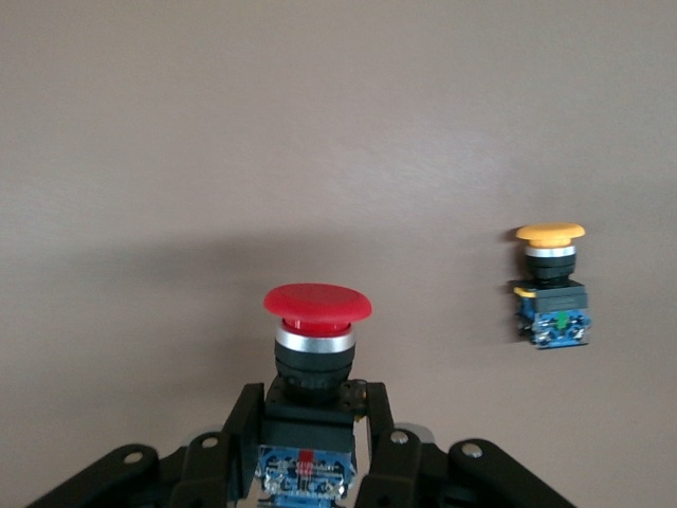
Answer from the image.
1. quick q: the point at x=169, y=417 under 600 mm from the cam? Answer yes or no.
yes
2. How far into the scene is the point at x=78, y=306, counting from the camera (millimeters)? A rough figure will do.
approximately 277 mm
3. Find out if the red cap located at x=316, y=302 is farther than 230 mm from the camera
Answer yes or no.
no
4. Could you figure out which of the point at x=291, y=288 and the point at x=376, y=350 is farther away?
the point at x=376, y=350
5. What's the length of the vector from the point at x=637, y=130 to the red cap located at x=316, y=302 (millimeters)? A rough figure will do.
approximately 257 mm
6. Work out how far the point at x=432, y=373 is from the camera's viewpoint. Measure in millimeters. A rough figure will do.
approximately 282 mm
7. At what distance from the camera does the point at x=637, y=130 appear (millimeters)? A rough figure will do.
approximately 266 mm
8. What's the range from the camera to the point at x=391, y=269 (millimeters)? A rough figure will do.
approximately 274 mm
